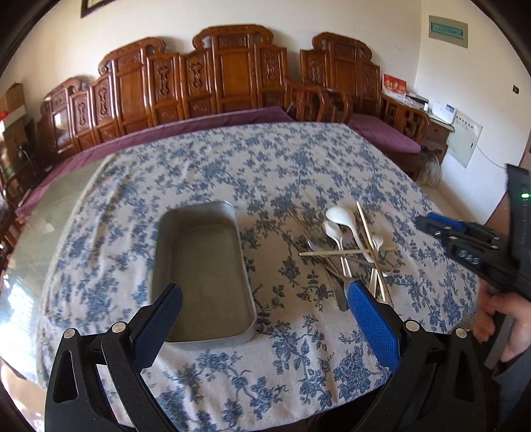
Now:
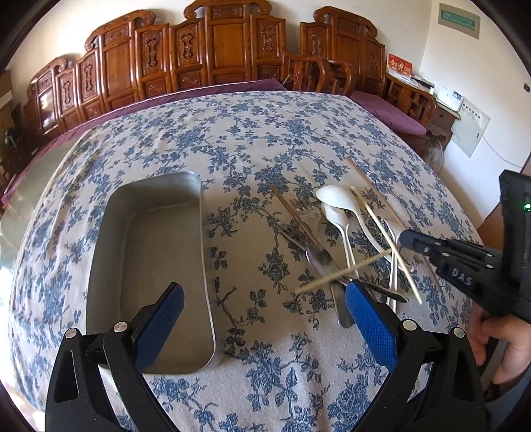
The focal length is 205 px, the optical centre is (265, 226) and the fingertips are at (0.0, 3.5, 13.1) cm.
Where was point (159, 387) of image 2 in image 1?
[203, 361]
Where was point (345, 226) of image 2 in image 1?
[340, 239]
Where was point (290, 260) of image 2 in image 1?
[301, 264]
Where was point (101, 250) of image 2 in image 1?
[157, 259]
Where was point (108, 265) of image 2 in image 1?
[162, 271]
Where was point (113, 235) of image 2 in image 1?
[163, 249]
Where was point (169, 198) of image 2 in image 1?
[205, 220]
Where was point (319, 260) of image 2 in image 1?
[321, 263]
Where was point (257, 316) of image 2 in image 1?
[278, 303]
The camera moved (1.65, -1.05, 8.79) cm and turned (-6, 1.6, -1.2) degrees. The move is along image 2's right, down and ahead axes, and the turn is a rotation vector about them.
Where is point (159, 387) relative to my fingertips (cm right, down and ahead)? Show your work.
Match in image 1: (203, 361)
Lens distortion: too large to triangulate
Estimated depth ≈ 12.9 cm
Right of the camera ≈ -10.1 cm
Down from the camera ≈ 15.3 cm
Offset = (right, down, depth) − fingertips = (-10.1, 15.3, 12.9) − (0.0, 3.5, 13.1) = (-10.1, 11.8, -0.2) cm
Between the fingers? no
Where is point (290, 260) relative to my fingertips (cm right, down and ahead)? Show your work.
Match in image 1: (301, 264)
Lens distortion: small
With the camera's turn undone = (301, 264) rotated by (6, -1.6, 1.2) degrees = (294, 243)
Shift in y = 243 − 260 = -17 px
Pixels from centre = 243 − 226 = 17 px
Depth = (focal length × move down − pixels from centre × move ahead) / shift = (205 × (-1.05) − 17 × 8.79) / (-17) = (-215.25 − 149.43) / (-17) = -364.68 / (-17) = 21.5 cm
Right of the camera = (x − centre x) × depth / focal length = (290 − 265) × 21.5 / 205 = 2.6 cm
Down from the camera = (y − centre y) × depth / focal length = (260 − 226) × 21.5 / 205 = 3.6 cm
Offset = (right, down, depth) − fingertips = (2.6, 3.6, 21.5) − (0.0, 3.5, 13.1) = (2.6, 0.1, 8.4) cm
Between the fingers? no
